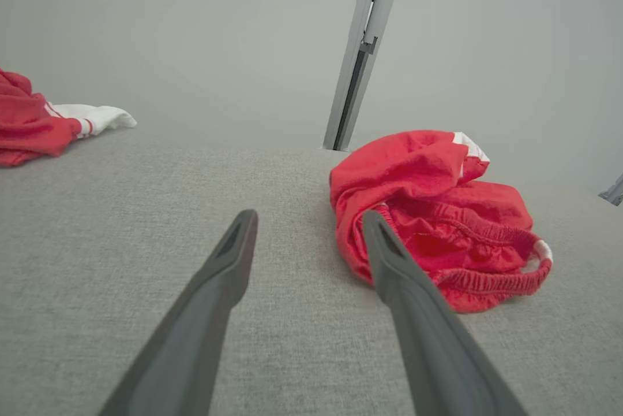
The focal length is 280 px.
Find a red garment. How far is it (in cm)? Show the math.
Pixel: (457, 217)
Edges: (382, 137), (478, 311)
Span in the image = √((478 - 382)² + (311 - 137)²) = 199 px
Physical span ≈ 15.2 cm
Distance from the camera = focal length · physical span / span in the image = 280 · 15.2 / 199 = 21.4 cm
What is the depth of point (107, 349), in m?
0.143
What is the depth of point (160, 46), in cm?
54.0
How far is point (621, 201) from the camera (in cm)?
101.5
